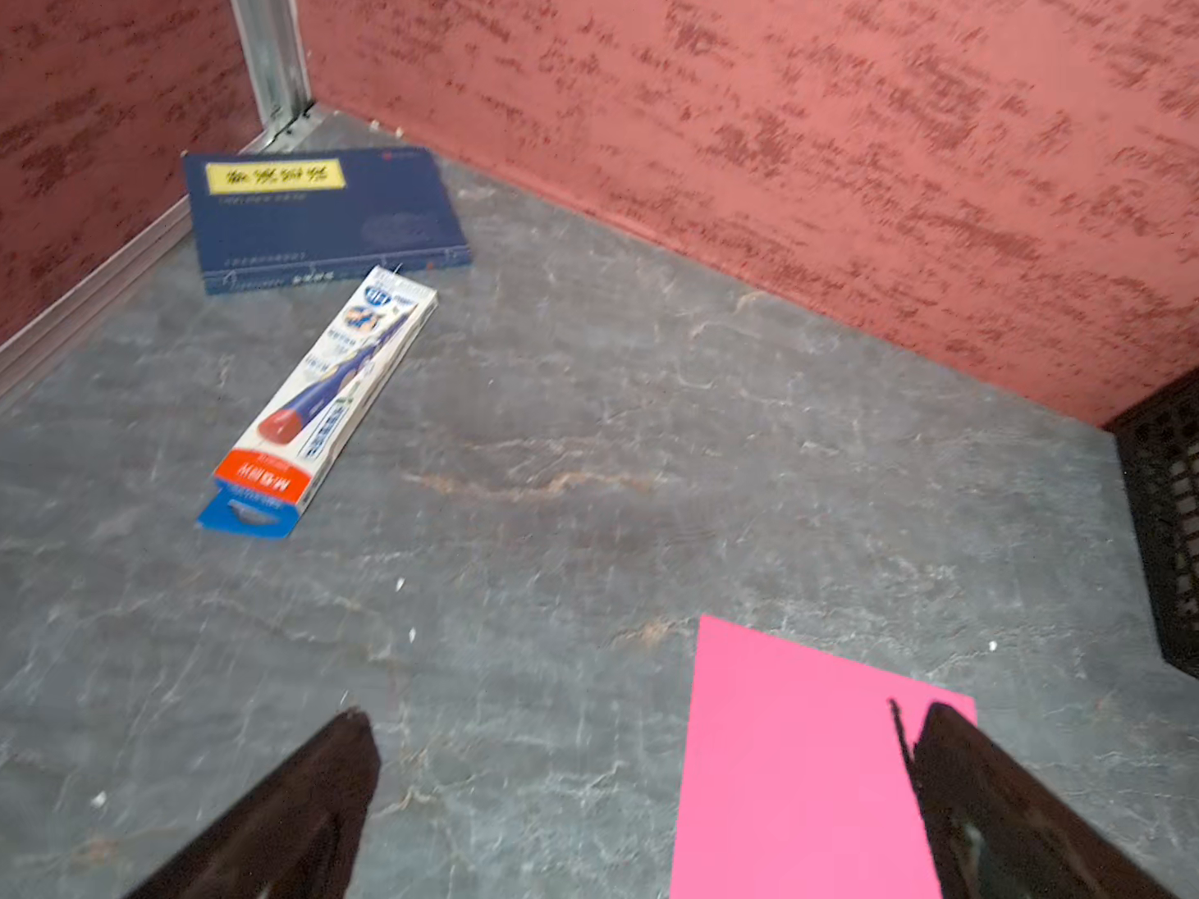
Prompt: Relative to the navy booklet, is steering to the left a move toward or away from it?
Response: toward

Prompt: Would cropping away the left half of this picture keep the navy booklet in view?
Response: no

